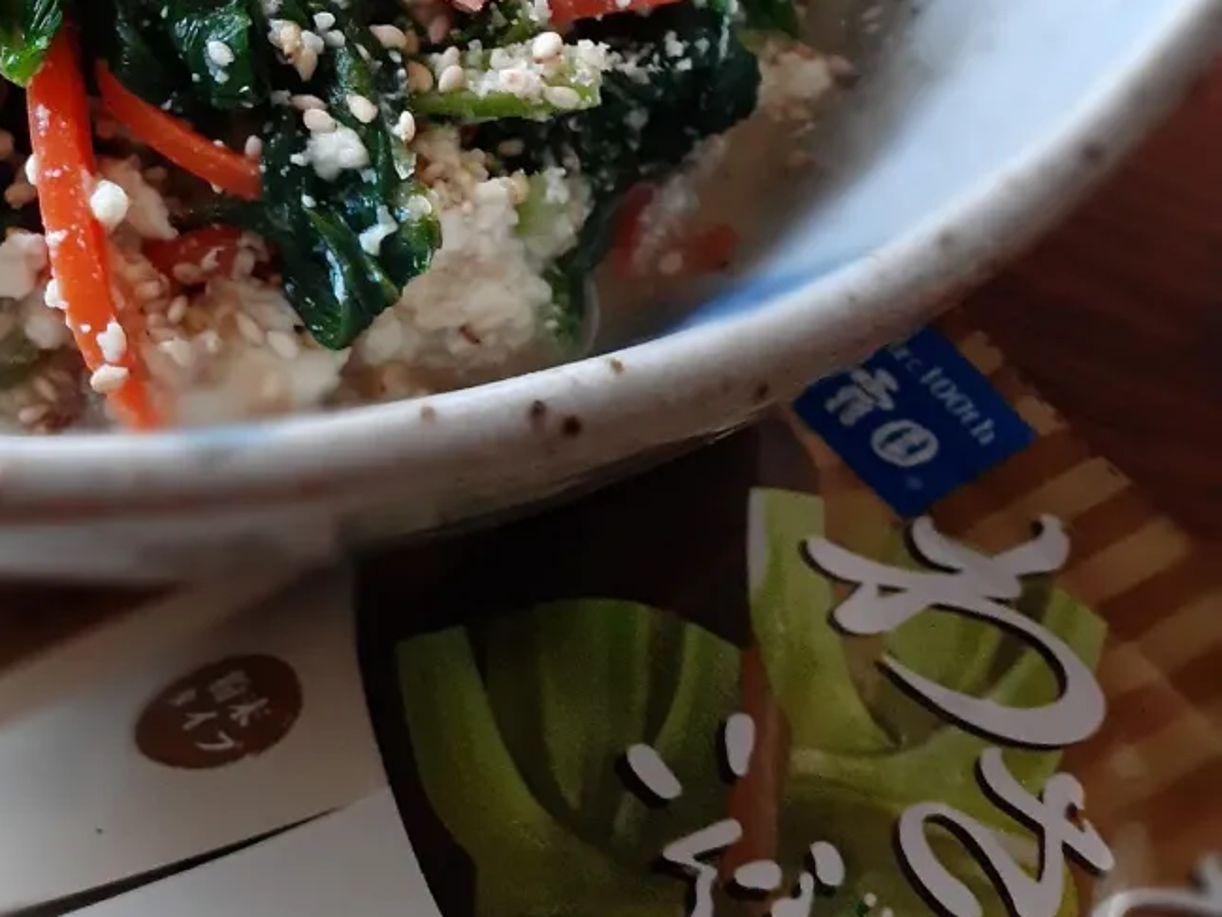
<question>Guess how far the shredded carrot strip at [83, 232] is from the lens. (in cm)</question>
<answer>21.1 centimeters.</answer>
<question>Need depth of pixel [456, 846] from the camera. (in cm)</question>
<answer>20.4 centimeters.</answer>
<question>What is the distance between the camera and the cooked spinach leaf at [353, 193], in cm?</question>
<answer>21.4 centimeters.</answer>
